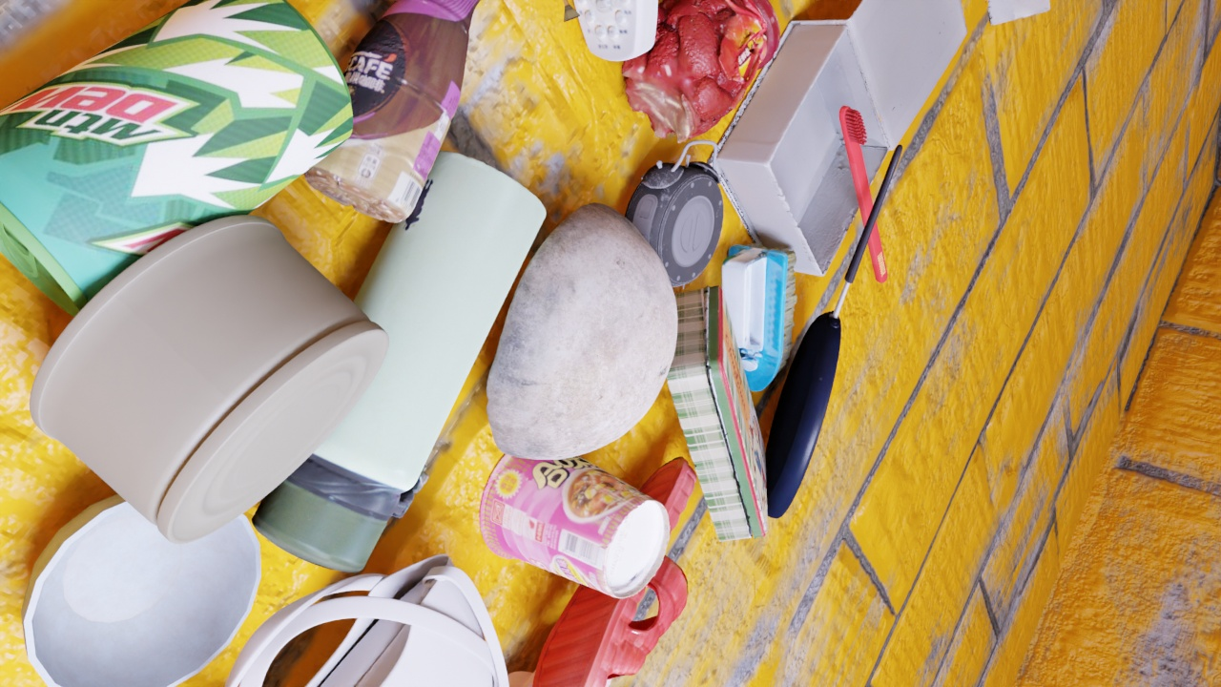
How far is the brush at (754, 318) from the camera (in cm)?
78.3
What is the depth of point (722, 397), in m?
0.709
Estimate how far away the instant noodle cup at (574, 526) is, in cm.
62.0
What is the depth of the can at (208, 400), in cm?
38.3
